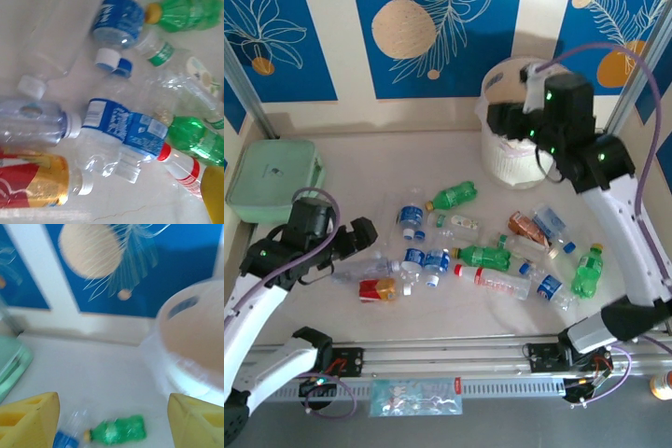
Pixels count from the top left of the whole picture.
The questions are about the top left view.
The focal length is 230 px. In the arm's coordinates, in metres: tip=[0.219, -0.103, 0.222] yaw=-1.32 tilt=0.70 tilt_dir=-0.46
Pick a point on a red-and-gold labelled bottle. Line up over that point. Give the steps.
Red-and-gold labelled bottle: at (26, 181)
Spot straight below the gripper: (11, 137)
Error right in the picture: about 0.013 m
Error up in the picture: about -0.043 m
Picture right, in the arm's axes = (cos(yaw), sin(yaw)) = (cos(-1.32), sin(-1.32)) = (0.248, -0.969)
Picture up, in the arm's axes = (-sin(yaw), cos(yaw)) = (0.969, 0.248)
Move = error right * picture right + error up * picture up = 0.013 * (0.248, -0.969) + (-0.043) * (0.969, 0.248) = (-0.038, -0.023) m
Goal = tip + move = (0.219, -0.103) + (-0.038, -0.023) = (0.181, -0.126) m
Length of the move = sqrt((-0.038)^2 + (-0.023)^2) = 0.044 m
Already lined up (within 0.02 m)? 0.044 >= 0.02, so no
